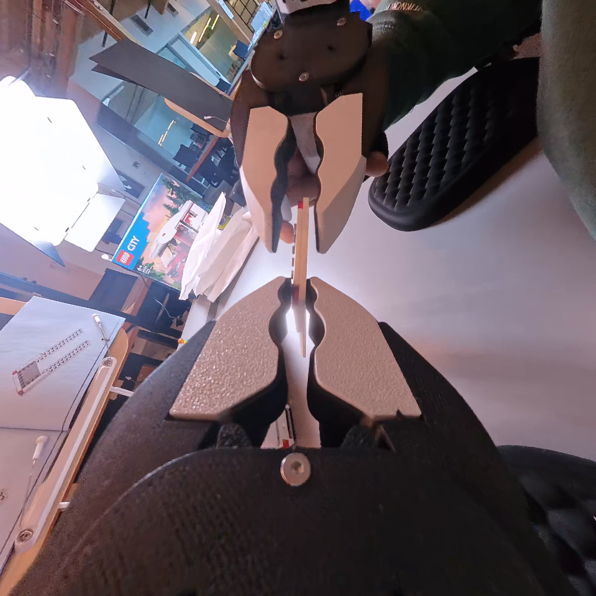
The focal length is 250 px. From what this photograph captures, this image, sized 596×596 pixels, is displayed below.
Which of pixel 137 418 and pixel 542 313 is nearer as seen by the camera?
pixel 137 418

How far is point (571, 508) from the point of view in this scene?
0.111 metres

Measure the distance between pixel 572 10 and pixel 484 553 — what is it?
0.708 feet

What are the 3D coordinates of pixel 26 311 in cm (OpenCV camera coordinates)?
(-40.7, 2.0, 37.4)

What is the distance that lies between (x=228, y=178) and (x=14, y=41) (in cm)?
352.6

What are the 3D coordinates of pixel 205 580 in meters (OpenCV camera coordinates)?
(-0.014, 0.042, 0.037)

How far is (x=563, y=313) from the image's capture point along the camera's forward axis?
6.04 inches

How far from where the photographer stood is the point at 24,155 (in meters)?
0.493

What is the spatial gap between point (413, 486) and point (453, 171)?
0.271 m

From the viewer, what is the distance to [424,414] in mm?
64

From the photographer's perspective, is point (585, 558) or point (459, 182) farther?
point (459, 182)

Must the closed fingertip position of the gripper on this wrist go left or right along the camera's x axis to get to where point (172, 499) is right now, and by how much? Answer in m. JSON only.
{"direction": "left", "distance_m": 0.022}

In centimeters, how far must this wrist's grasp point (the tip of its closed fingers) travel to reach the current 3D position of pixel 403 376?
8.3

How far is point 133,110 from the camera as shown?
453.7 centimetres

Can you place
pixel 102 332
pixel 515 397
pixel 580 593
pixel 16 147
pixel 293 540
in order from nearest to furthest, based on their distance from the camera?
pixel 293 540, pixel 580 593, pixel 515 397, pixel 102 332, pixel 16 147

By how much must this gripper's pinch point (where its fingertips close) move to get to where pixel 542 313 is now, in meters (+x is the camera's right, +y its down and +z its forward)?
(0.158, 0.019, 0.016)

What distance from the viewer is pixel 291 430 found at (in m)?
0.264

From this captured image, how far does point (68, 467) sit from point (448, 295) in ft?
1.540

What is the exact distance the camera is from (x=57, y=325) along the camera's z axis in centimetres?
38.0

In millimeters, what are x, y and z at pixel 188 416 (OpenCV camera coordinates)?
(-28, 30, 63)

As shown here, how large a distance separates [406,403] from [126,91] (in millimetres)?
6545

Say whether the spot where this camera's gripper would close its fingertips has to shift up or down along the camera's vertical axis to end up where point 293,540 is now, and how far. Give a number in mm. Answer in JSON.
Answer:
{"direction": "down", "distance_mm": 49}

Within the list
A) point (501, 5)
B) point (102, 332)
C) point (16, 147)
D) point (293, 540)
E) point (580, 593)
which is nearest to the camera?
point (293, 540)

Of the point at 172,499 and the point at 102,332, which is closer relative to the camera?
the point at 172,499

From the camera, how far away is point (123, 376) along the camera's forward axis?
148.3 centimetres

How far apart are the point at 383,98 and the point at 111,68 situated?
116.1cm

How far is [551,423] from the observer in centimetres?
13.9
